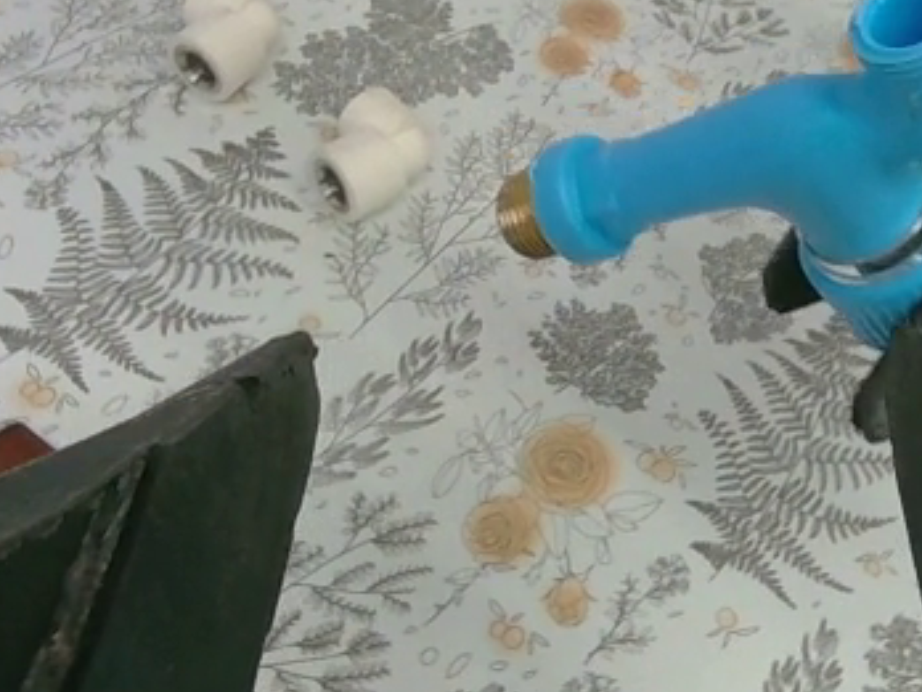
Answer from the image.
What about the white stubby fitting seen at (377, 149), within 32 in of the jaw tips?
yes
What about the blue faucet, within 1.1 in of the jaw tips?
no
